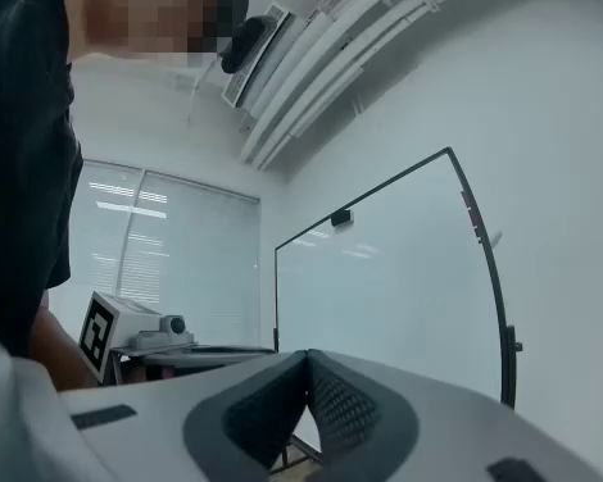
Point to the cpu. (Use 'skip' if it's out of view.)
skip
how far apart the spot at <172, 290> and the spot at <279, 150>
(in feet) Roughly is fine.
5 feet
